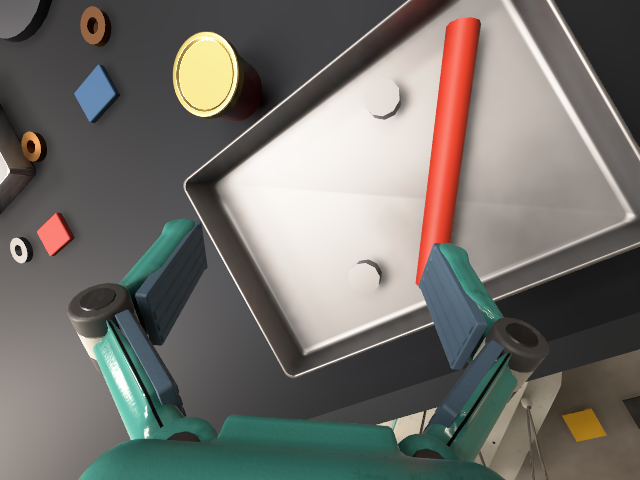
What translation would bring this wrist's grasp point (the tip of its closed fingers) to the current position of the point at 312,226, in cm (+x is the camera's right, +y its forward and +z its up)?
(-0.7, 19.8, 2.0)

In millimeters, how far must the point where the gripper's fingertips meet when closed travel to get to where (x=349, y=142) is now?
202

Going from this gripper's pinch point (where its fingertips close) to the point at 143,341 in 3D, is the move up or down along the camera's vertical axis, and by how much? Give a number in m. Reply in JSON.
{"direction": "down", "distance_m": 0.020}

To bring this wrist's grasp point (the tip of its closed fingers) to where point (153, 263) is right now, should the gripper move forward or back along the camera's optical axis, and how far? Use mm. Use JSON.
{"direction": "back", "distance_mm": 34}

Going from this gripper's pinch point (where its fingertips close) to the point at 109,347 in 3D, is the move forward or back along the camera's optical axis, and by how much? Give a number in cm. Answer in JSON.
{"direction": "back", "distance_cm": 5.3}

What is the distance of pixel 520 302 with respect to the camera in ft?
0.934

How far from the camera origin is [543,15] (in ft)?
0.724

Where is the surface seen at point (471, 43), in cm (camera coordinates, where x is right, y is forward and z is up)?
(11.8, 24.2, 15.3)

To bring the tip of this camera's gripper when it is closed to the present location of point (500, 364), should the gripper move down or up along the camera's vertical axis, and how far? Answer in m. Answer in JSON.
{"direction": "down", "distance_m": 0.028}

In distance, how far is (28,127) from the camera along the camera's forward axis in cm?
45.8

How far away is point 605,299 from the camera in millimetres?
263

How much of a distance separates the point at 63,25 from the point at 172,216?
0.949 feet

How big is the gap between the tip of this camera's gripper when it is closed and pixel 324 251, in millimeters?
198

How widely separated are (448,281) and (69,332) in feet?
2.014

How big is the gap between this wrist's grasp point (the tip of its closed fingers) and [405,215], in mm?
188

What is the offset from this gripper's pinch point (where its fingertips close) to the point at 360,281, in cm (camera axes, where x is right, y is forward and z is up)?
(4.2, 17.4, -3.6)

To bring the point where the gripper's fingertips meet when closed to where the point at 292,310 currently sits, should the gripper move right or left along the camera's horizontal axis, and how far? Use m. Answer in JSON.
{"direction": "left", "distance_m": 0.030}

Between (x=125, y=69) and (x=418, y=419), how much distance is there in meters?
1.152

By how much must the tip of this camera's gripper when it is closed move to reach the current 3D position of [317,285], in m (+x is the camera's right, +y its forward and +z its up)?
(-0.001, 0.207, -0.044)

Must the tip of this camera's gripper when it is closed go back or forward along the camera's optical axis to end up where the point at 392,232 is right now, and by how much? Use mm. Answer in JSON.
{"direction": "forward", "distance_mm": 171}
